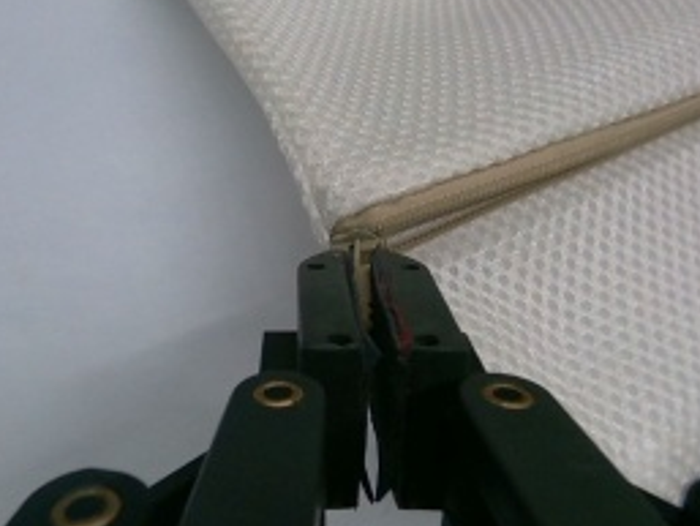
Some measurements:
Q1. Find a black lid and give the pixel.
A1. I don't see a black lid.

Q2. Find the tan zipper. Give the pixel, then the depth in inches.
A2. (595, 145), 6.2 inches

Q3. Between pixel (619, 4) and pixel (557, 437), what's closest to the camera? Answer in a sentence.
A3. The nearer one is pixel (557, 437).

